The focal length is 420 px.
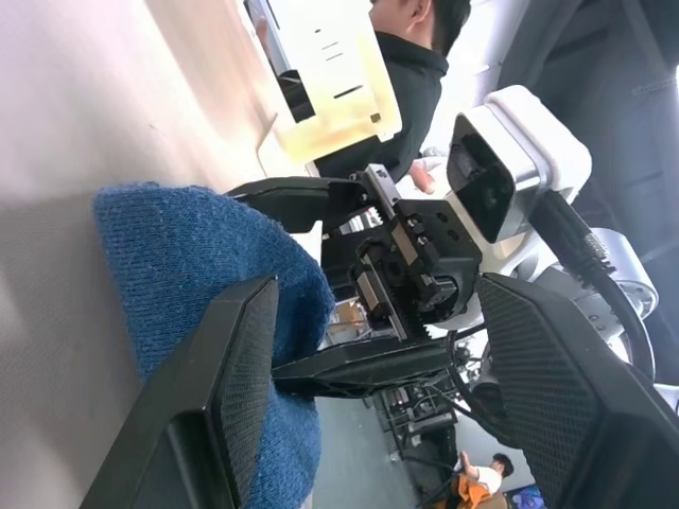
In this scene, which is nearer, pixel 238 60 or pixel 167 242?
pixel 167 242

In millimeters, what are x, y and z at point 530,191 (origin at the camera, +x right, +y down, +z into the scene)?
(60, -20, 130)

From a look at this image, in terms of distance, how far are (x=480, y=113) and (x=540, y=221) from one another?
0.135 feet

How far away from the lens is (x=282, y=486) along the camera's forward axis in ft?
0.344

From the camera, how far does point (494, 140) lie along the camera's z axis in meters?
0.133

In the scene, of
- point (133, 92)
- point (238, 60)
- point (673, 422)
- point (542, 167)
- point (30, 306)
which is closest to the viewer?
point (673, 422)

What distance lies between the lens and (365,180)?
0.185m

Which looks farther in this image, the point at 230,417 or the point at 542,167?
the point at 542,167

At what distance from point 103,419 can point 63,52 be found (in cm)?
10.8

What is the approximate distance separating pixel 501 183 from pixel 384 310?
0.068 metres

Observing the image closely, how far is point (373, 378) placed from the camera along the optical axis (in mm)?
145

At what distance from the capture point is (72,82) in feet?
0.402

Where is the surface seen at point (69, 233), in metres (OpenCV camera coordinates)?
(-0.064, -0.005, 0.097)

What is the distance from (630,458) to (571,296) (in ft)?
0.603

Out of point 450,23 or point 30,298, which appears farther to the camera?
point 450,23

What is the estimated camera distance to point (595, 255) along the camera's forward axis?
0.403 ft

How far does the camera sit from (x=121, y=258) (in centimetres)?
9.6

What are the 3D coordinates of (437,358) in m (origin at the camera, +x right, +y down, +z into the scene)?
(0.037, 0.039, 0.157)

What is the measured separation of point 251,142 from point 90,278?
234mm

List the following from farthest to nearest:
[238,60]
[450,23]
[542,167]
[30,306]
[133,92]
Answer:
[450,23] → [238,60] → [133,92] → [542,167] → [30,306]

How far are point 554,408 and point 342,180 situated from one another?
5.38 inches

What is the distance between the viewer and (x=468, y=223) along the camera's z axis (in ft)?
0.564

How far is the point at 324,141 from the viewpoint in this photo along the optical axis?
1.267 feet
